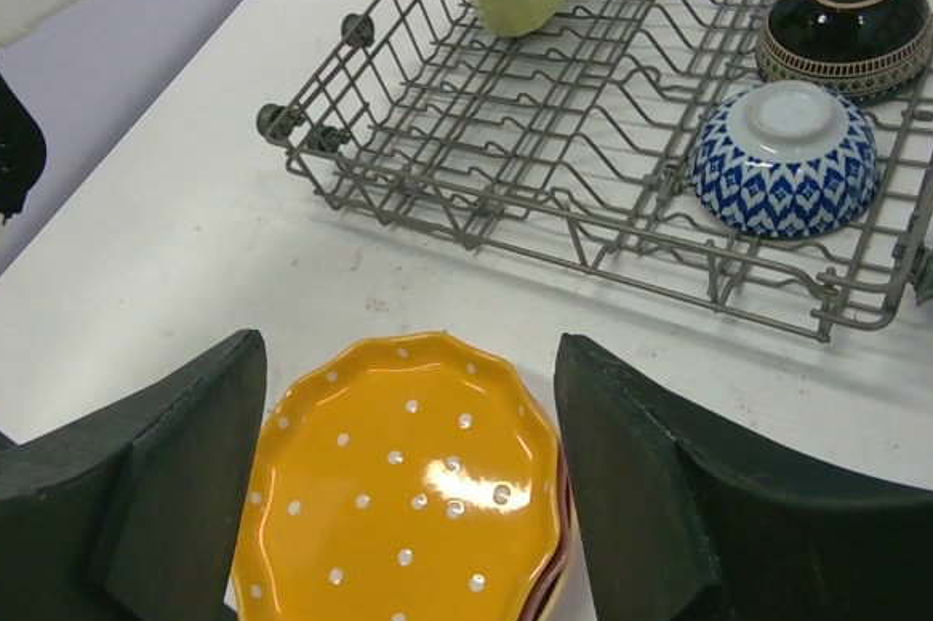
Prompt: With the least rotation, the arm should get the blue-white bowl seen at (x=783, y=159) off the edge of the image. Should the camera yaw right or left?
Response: left

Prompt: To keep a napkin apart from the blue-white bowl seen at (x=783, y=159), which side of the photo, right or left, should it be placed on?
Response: left

